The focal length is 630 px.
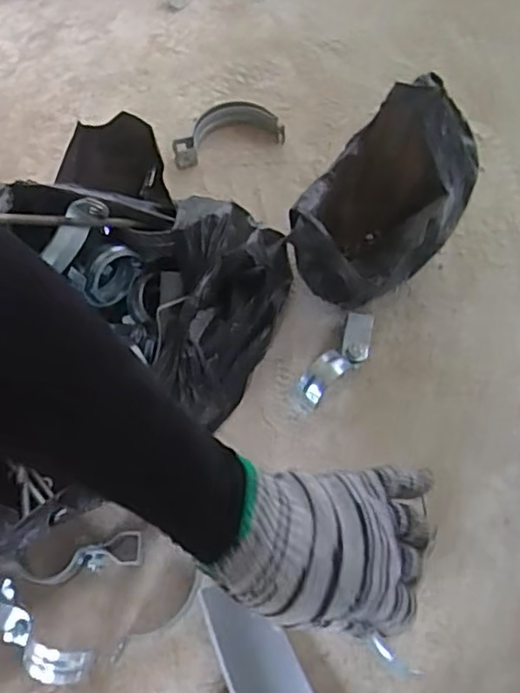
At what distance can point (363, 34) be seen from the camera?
796 mm

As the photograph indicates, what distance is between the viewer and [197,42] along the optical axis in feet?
2.58

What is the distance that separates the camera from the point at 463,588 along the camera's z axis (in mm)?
497

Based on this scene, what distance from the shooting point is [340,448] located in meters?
0.54

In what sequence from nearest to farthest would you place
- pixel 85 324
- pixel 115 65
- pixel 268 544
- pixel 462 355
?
1. pixel 85 324
2. pixel 268 544
3. pixel 462 355
4. pixel 115 65

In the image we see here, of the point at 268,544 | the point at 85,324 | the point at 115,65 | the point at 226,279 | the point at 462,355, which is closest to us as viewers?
the point at 85,324

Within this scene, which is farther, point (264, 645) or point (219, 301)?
point (219, 301)

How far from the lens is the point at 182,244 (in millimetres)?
535

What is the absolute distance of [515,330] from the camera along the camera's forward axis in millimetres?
595

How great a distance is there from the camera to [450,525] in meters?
0.52

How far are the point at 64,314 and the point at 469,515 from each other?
1.248ft

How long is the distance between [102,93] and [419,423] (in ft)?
1.76

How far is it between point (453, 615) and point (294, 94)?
0.58 m

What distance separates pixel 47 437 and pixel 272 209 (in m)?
0.42

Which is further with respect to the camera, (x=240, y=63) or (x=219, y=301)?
(x=240, y=63)

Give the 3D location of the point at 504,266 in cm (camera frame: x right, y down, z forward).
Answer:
(24.3, -7.9, 63.0)

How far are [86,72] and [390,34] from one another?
383 mm

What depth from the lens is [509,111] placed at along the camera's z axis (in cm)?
76.2

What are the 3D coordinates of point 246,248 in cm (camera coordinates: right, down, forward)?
(-1.1, -8.2, 52.4)

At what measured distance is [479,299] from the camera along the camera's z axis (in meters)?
0.61

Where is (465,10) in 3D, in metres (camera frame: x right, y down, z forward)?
(0.254, -0.416, 0.773)

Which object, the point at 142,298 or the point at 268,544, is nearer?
the point at 268,544

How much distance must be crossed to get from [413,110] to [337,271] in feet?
0.46
